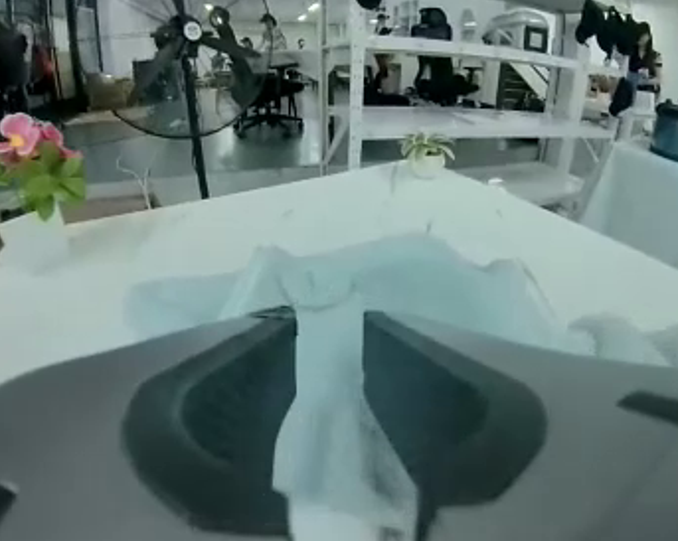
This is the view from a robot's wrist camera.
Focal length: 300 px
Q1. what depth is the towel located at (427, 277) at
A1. around 289 mm

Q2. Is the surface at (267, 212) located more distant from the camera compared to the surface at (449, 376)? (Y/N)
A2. Y

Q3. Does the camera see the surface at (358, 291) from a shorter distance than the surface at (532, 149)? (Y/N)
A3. Y

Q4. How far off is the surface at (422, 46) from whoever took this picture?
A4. around 922 mm

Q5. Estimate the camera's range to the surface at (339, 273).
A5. around 293 mm

